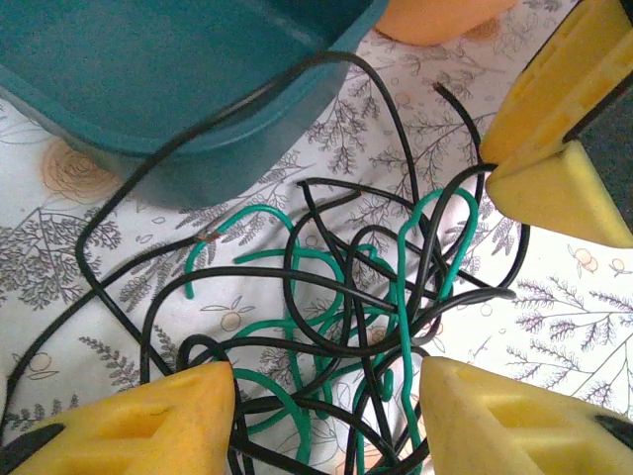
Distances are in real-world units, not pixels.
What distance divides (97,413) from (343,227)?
0.448 feet

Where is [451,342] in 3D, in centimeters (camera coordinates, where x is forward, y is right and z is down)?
(17.5, 6.0, 4.8)

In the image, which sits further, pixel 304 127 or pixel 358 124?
pixel 358 124

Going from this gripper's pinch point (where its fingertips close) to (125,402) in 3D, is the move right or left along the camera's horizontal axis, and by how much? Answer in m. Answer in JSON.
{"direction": "left", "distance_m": 0.039}

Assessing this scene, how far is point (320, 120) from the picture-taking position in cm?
21.3

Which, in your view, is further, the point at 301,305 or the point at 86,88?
the point at 86,88

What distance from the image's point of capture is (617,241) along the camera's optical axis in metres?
0.098

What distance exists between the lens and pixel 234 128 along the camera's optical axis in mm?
123

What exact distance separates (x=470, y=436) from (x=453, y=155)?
0.591ft

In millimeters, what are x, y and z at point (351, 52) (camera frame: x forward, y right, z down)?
(151, 12, -73)

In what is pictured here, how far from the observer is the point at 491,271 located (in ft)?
0.630

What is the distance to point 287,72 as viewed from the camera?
0.125 metres

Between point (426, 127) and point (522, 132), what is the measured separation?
8.7 centimetres

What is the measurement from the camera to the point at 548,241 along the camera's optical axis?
0.204 m

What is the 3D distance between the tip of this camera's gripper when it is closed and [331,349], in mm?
46

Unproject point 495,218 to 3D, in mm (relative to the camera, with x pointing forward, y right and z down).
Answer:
(205, 94, -11)

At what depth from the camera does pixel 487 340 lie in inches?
7.00

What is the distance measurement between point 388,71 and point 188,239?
0.514 feet

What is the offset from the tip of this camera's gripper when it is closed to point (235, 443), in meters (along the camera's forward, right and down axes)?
(0.023, -0.027, 0.028)

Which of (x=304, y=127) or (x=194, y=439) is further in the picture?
(x=304, y=127)

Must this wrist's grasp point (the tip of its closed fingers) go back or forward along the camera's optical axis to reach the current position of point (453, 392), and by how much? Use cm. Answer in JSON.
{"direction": "back", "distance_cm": 2.1}

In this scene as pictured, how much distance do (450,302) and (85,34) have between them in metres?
0.230

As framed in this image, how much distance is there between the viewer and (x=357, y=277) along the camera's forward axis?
180 millimetres

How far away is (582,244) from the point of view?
0.207m

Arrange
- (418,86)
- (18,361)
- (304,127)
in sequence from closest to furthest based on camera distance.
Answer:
1. (18,361)
2. (304,127)
3. (418,86)

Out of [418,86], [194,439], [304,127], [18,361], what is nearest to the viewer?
[194,439]

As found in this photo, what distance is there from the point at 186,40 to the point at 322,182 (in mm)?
116
